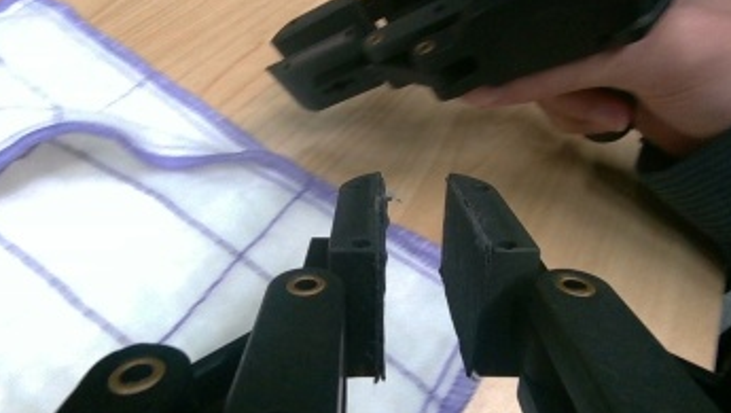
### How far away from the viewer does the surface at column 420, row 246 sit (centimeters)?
Depth: 18.9 cm.

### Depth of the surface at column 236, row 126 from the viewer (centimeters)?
Depth: 21.4 cm.

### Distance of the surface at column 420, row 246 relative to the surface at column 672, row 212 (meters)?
I'd say 0.131 m.

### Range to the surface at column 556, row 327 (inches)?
About 2.5 in from the camera.

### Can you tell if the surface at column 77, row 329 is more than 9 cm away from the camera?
yes

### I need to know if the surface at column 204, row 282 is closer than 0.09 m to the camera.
no

